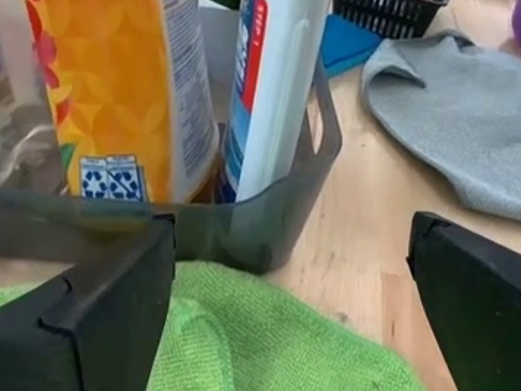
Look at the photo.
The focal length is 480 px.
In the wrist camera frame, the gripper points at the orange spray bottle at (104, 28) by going up.
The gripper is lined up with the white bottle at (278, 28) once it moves 0.00 m left and 0.04 m up.
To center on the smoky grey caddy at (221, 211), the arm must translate left.
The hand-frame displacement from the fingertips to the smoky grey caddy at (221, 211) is 0.02 m left, 0.04 m down and 0.08 m forward.
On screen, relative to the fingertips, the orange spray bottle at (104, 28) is higher.
